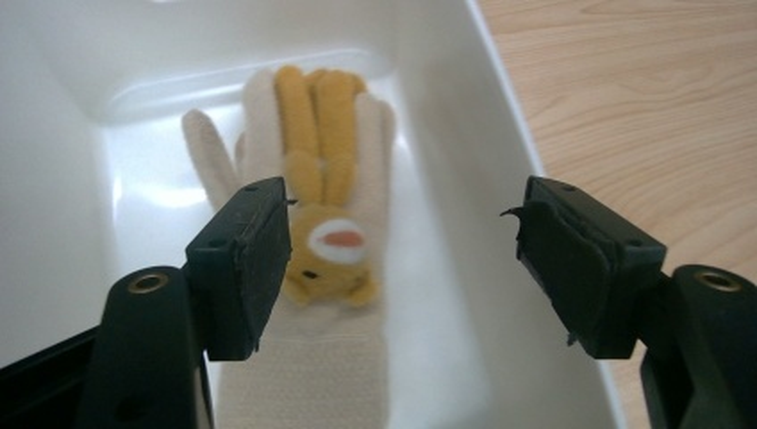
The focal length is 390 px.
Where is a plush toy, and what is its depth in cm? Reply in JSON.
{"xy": [327, 270], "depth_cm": 17.5}
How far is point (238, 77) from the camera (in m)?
0.24
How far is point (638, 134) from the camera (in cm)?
26.1
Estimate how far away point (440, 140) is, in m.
0.24
